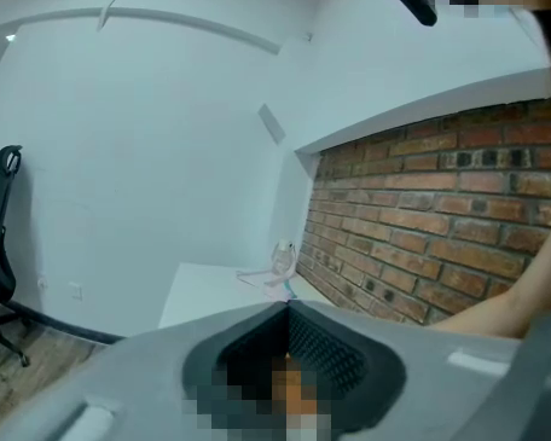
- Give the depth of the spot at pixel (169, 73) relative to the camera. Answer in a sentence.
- It's 786 millimeters away.
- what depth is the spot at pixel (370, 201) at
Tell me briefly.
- Estimated at 610 millimeters.
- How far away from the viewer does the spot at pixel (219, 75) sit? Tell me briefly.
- Approximately 884 millimeters.
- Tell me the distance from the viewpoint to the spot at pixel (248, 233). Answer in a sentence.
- The spot at pixel (248, 233) sits about 1065 millimeters away.
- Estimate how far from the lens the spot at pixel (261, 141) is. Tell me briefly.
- Somewhere near 1030 millimeters.
